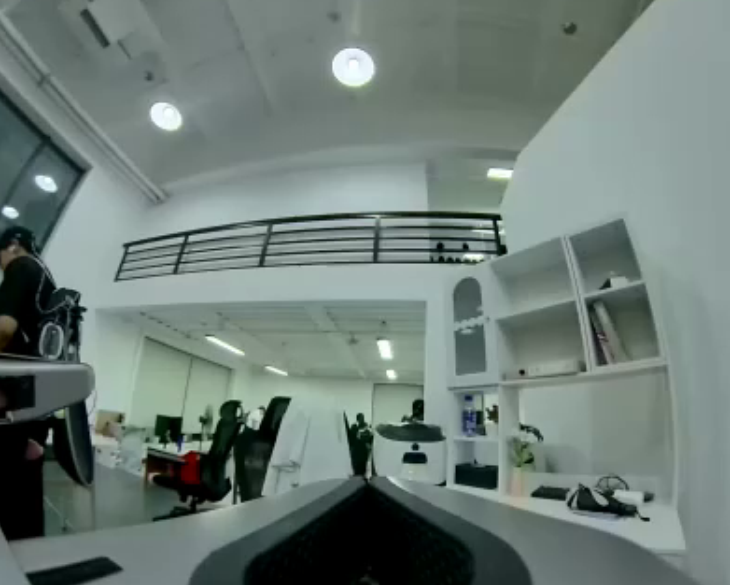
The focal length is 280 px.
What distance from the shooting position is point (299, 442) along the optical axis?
0.884 meters

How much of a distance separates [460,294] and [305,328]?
3.393 meters

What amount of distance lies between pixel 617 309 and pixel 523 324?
17.25 inches

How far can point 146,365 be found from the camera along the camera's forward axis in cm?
470.5

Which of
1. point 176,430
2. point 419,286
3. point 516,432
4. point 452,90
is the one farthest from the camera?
point 176,430

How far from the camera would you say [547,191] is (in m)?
2.117

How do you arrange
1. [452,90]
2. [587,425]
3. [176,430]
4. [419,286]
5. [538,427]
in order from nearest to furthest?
[587,425], [538,427], [419,286], [452,90], [176,430]

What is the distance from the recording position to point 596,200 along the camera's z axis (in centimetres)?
144.1

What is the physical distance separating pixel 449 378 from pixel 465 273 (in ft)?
1.903

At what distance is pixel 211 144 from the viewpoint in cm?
463.9

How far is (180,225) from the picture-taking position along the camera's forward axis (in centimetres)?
438.9

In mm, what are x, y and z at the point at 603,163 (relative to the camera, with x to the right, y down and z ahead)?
(1403, -830, 1343)

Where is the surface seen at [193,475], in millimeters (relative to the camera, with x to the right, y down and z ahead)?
(-1319, 1321, 1657)

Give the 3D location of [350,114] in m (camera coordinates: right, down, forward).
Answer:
(-0.255, -2.905, 4.347)

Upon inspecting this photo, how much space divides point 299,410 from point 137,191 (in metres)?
5.608

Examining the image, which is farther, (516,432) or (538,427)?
(538,427)

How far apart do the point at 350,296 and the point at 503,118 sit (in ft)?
12.478

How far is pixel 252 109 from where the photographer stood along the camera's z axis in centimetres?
429.6

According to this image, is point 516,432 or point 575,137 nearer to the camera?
point 516,432

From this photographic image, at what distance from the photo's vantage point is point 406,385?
19.511ft

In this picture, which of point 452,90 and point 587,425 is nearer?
point 587,425

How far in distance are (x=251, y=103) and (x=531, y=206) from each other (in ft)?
14.721

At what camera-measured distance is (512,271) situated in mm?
1437
